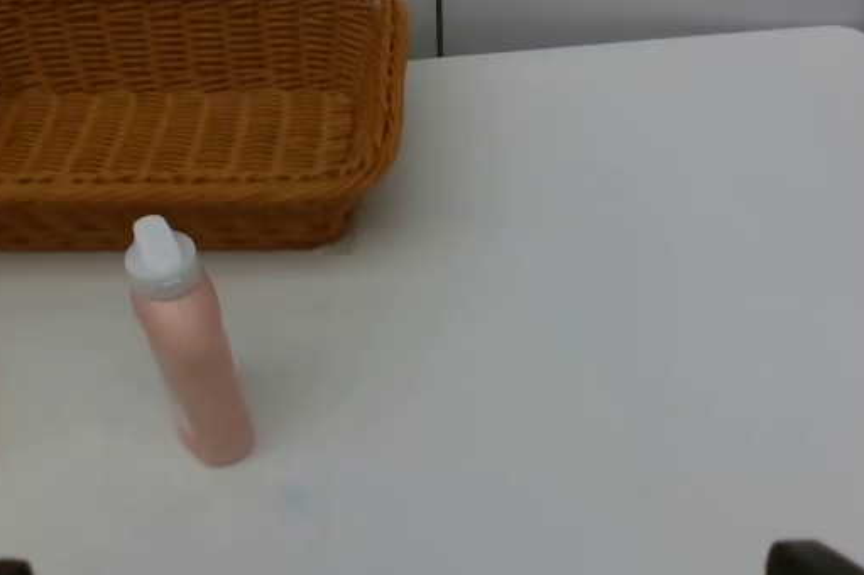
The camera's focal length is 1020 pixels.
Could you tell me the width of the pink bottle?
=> Best guess: 2.9cm.
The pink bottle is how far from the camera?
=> Estimated at 40.3cm.
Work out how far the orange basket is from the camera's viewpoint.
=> I'd say 55.7cm.
